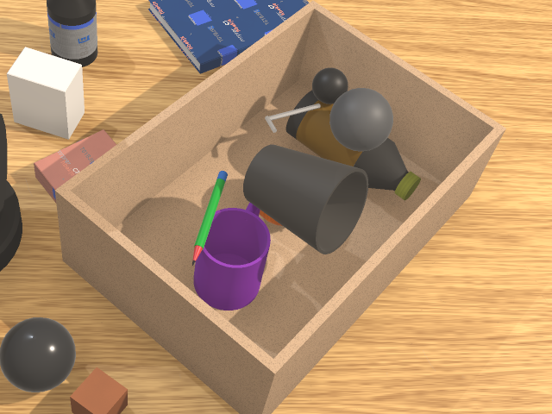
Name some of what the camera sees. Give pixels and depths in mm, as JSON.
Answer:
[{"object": "box", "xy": [47, 92], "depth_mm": 919}, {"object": "bottle", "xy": [328, 147], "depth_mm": 961}]

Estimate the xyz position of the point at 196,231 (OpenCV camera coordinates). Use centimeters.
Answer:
(-8.4, 2.6, 92.1)

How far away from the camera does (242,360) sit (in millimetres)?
738

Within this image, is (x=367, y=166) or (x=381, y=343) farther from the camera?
(x=367, y=166)

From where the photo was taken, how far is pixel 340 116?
0.90 m

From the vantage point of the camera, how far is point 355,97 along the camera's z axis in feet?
2.94

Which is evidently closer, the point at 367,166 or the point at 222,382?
the point at 222,382

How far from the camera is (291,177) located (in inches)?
31.57

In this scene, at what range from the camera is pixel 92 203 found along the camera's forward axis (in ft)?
2.75

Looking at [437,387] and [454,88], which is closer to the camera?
[437,387]

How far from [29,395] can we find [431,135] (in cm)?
50.3

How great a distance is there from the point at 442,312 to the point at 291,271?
0.531 ft

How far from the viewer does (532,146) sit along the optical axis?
106.5cm

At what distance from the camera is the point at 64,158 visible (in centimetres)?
92.4

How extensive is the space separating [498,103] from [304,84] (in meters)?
0.25

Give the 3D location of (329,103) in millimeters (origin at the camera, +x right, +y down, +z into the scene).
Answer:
(59, -113, 961)

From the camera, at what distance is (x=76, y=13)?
3.188ft

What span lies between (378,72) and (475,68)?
21.9 cm
